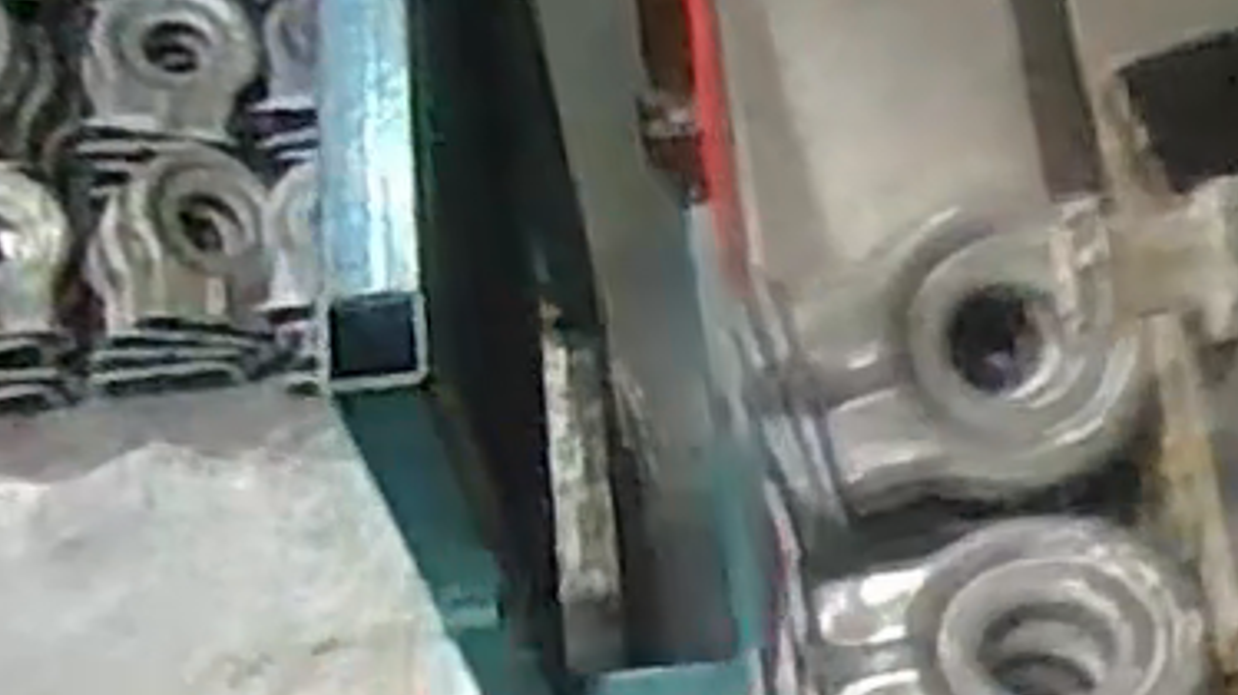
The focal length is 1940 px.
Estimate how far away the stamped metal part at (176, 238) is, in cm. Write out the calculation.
Endpoints: (179, 147), (179, 323)
True size ≈ 10.3 cm
Size in pixels = 323 - 147 = 176 px
Distance = focal length × true size / size in pixels = 1940 × 10.3 / 176 = 113.5 cm
